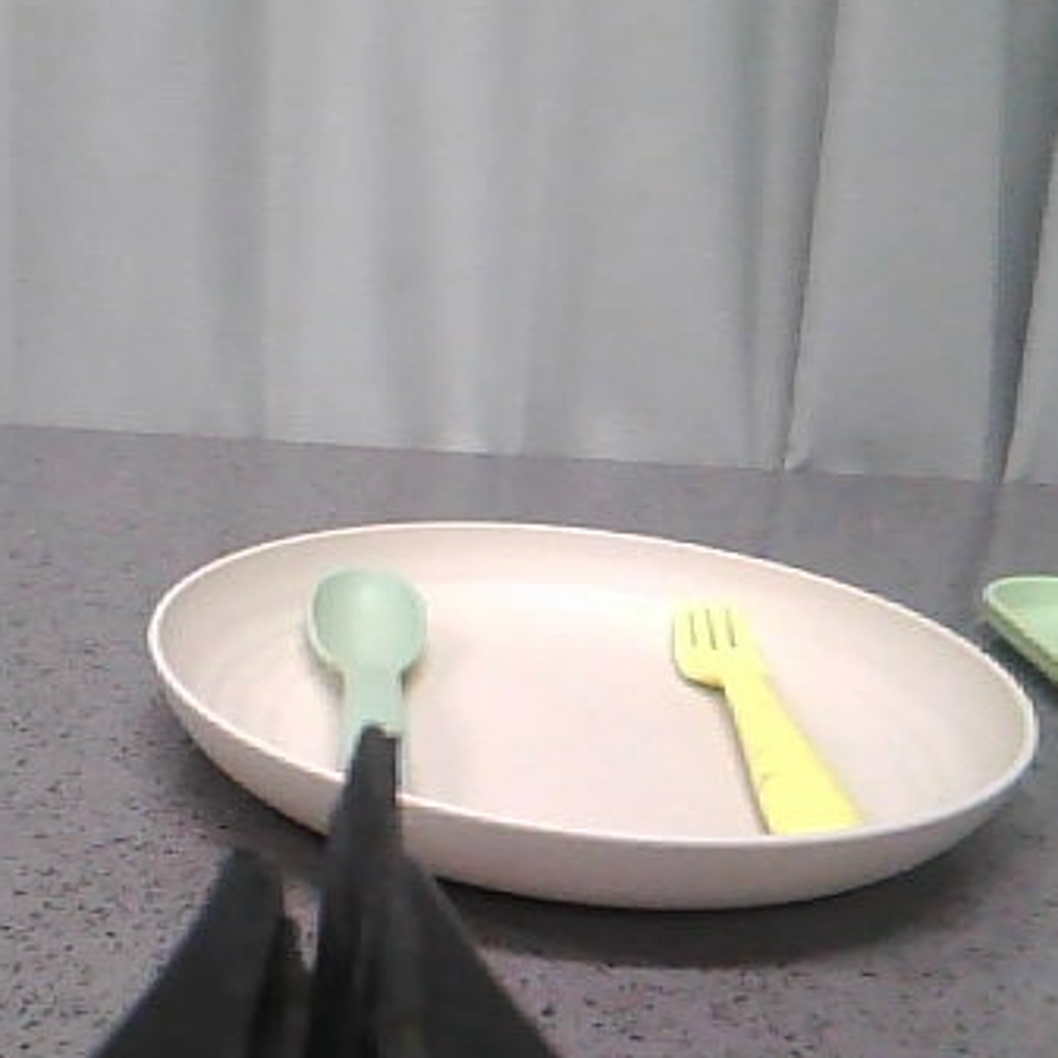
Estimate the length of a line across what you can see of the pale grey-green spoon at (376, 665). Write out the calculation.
Real size ≈ 2.7 cm
Opposite edges: (321, 665), (415, 665)
Size in pixels = 415 − 321 = 94 px
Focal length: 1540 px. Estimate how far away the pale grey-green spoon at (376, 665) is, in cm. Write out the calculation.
Depth = focal length × real size / size in pixels = 1540 × 2.7 / 94 = 44.2 cm
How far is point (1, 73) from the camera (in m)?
0.706
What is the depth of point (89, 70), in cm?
70.7
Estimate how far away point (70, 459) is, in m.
0.703
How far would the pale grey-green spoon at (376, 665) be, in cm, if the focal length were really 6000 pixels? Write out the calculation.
Depth = focal length × real size / size in pixels = 6000 × 2.7 / 94 = 172.3 cm
